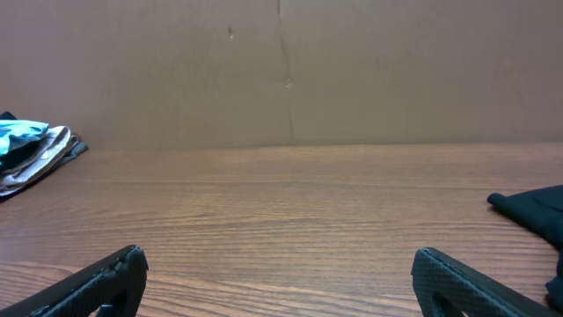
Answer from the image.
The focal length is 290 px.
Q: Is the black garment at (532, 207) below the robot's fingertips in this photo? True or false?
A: False
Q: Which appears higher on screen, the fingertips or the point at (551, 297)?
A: The fingertips
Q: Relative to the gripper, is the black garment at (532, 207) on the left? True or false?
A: False
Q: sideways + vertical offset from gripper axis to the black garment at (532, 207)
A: 0.317 m to the right, 0.134 m down
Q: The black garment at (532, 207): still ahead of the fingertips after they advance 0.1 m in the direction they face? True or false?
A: True
